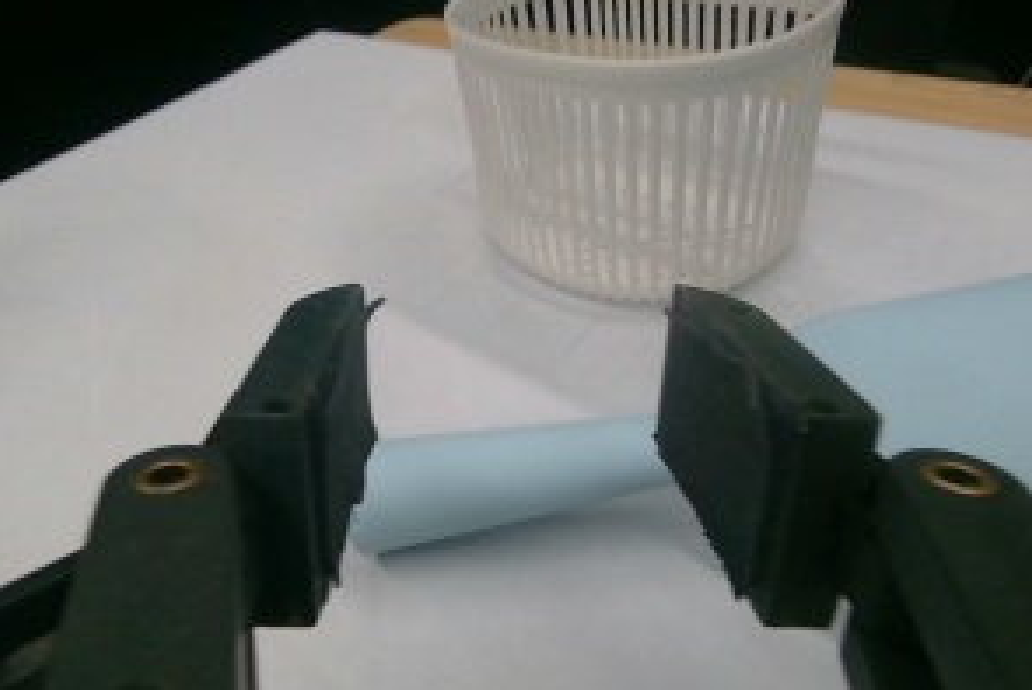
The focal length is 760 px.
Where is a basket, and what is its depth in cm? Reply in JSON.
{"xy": [652, 120], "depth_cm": 22.3}
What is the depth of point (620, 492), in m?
0.192
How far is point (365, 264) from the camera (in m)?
0.331
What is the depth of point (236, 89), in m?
0.539
